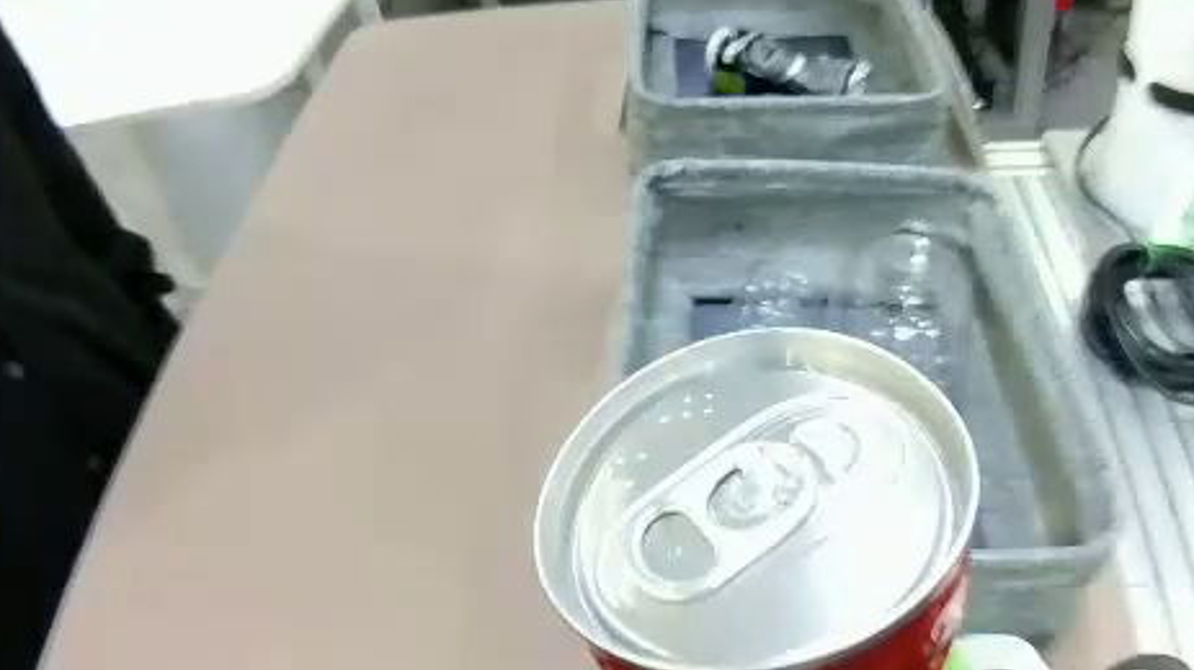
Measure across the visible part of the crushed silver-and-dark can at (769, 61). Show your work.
Actual size ≈ 12.8 cm
Edge pixels: (707, 61), (867, 61)
Apparent size = 867 - 707 = 160 px
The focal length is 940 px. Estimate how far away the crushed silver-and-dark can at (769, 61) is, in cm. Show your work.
Distance from the camera = focal length · actual size / apparent size = 940 · 12.8 / 160 = 75.2 cm
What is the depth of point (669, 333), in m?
0.544
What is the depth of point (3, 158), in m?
0.532
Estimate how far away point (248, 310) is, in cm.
64.4
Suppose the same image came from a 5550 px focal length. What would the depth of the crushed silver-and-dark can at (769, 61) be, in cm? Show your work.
Distance from the camera = focal length · actual size / apparent size = 5550 · 12.8 / 160 = 444.0 cm
